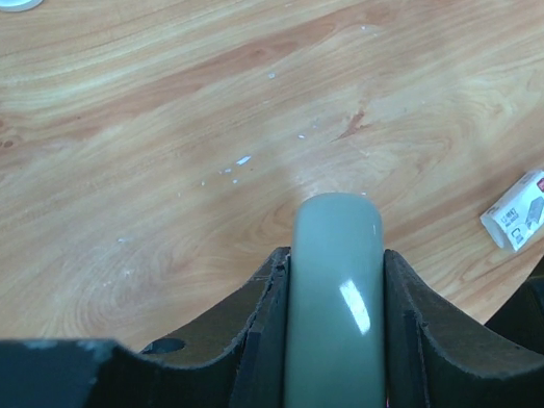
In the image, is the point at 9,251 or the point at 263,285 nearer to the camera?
the point at 263,285

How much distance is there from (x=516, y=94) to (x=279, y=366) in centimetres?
28.6

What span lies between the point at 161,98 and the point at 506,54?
0.237 meters

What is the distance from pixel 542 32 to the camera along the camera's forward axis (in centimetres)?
30.7

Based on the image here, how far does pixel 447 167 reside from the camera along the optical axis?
295 millimetres

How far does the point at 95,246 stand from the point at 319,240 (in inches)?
6.73

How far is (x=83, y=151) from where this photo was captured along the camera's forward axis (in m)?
0.258

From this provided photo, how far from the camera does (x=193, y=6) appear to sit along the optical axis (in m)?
0.266

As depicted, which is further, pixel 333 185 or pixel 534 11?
pixel 534 11

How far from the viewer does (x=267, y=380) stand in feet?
0.312

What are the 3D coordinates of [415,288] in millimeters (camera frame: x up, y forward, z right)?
(-20, 104, 34)

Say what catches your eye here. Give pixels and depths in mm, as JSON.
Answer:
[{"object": "stapler", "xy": [334, 226], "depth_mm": 129}]

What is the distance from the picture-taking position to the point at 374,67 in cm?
28.5

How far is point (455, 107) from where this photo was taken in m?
0.295

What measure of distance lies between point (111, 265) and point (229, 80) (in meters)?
0.123

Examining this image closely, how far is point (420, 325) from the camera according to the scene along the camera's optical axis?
0.273ft

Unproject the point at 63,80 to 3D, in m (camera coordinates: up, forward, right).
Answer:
(0.065, 0.256, -0.108)

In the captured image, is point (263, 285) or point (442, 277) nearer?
point (263, 285)
